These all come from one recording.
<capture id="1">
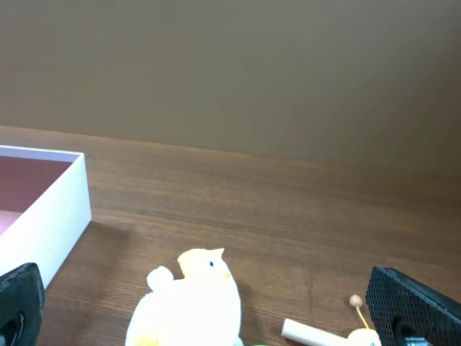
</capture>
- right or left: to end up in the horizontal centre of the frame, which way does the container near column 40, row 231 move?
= right
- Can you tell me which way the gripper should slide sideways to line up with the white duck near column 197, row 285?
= left
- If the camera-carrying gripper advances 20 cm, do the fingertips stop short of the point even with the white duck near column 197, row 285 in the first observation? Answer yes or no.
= no
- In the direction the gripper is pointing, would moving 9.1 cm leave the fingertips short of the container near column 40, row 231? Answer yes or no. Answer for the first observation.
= yes
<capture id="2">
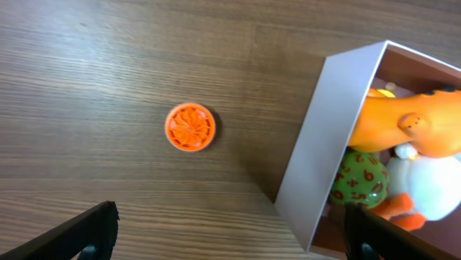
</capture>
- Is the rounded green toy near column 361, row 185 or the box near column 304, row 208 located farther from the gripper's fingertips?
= rounded green toy
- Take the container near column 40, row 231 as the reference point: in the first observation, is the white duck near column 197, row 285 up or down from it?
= down
